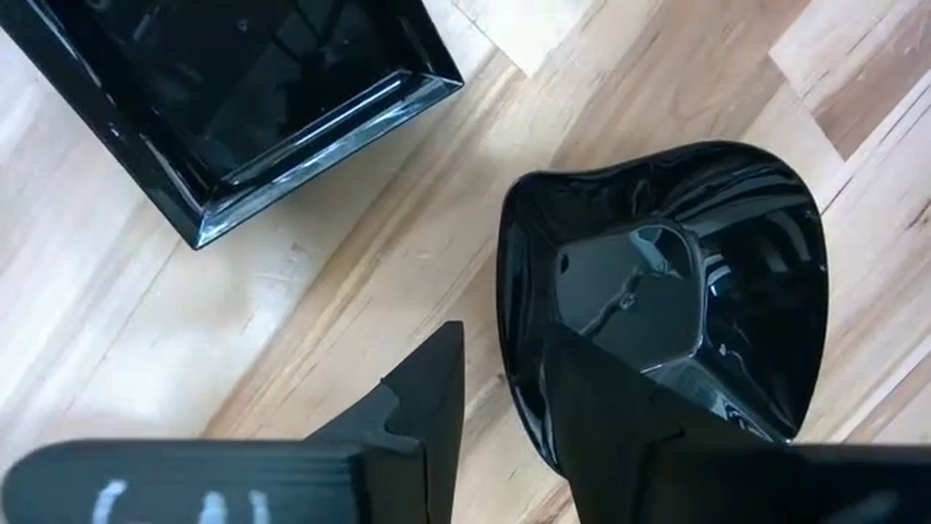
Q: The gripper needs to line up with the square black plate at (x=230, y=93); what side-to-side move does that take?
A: Left by 0.057 metres
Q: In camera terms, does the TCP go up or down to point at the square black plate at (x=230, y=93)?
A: Up
